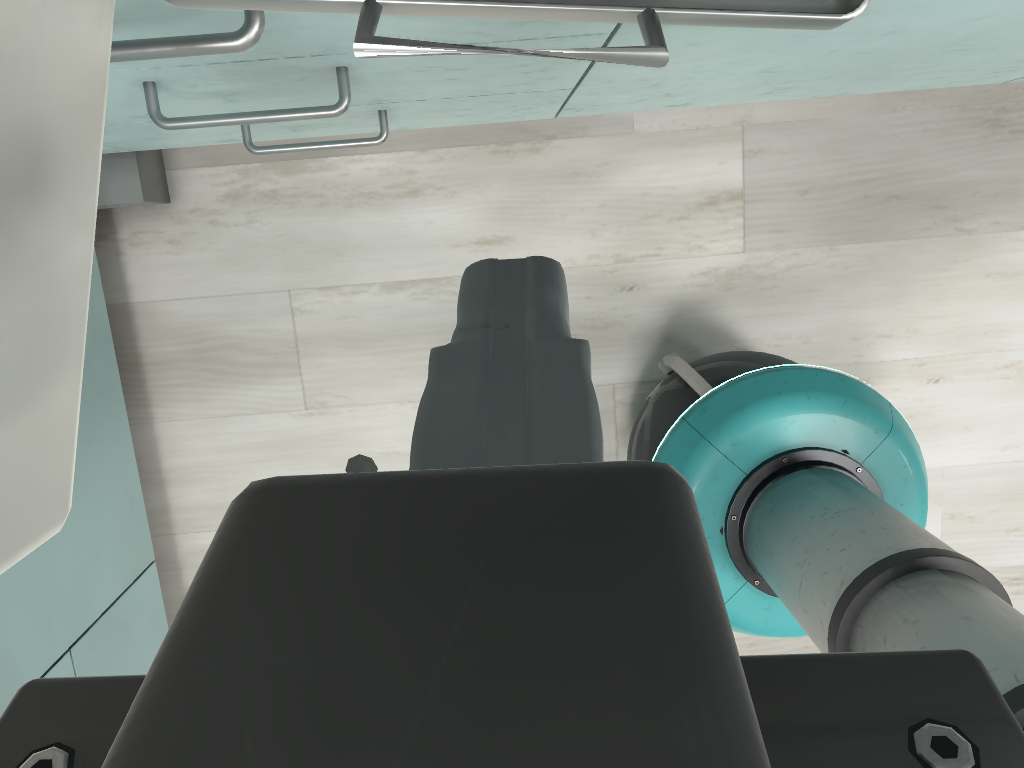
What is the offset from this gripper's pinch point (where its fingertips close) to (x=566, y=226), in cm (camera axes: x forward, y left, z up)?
(105.4, -8.7, 23.3)

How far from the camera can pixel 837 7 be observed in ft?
0.762

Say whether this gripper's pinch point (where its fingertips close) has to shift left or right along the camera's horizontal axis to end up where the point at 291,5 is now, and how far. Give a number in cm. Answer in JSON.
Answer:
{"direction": "left", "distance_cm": 6.5}

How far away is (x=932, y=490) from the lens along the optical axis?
4.397ft

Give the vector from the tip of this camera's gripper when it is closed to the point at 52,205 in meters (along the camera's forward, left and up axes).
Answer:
(0.075, 0.147, 0.037)

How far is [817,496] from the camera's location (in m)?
0.805

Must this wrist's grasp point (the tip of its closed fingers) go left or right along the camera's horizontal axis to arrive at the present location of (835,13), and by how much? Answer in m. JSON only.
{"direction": "right", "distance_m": 0.094}

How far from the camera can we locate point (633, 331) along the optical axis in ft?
4.138

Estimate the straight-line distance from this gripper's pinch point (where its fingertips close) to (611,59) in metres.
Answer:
0.082

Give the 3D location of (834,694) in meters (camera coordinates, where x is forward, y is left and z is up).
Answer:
(0.059, -0.025, -0.024)

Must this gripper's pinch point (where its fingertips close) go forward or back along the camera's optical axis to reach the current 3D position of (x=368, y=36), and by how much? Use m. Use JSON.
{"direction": "forward", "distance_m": 0.033}

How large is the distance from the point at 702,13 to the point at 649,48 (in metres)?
0.030

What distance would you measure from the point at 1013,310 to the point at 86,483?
1463mm

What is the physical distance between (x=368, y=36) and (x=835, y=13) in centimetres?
13.5

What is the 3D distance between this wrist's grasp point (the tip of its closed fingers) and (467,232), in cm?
107.6

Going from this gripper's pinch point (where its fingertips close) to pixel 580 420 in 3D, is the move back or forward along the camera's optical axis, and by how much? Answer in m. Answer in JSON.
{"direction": "back", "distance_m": 0.058}

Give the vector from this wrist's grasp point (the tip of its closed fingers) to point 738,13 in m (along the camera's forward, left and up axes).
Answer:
(0.053, -0.065, 0.087)

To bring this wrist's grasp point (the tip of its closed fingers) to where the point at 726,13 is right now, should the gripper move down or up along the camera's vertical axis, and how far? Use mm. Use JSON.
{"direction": "up", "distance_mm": 87}

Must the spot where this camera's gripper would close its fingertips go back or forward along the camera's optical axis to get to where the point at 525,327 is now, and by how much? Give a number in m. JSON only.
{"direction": "back", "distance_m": 0.032}

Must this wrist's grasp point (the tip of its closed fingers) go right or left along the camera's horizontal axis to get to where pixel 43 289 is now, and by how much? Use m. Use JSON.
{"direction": "left", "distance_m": 0.153}
